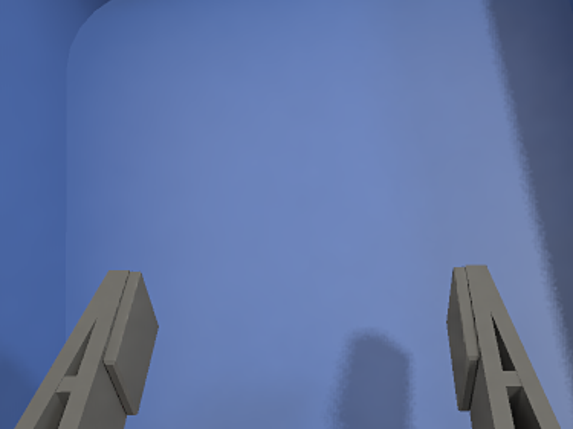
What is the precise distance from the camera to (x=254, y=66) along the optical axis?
18.3cm

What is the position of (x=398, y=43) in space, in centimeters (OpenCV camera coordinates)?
(2.8, -4.2, 17.4)

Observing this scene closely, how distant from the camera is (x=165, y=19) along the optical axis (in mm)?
195

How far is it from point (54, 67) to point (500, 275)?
0.409 feet

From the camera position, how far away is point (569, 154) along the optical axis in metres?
0.15

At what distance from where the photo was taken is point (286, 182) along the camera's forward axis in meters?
0.17

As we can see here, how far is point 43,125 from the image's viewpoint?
18.0cm

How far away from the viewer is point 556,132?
6.15 inches

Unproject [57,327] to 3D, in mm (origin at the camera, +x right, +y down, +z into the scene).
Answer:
(-52, 26, 167)

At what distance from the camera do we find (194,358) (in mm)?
160

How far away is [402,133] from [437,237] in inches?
1.07

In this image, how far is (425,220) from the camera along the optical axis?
6.18 inches

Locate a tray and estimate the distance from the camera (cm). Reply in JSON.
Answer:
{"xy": [330, 231], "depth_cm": 16.2}
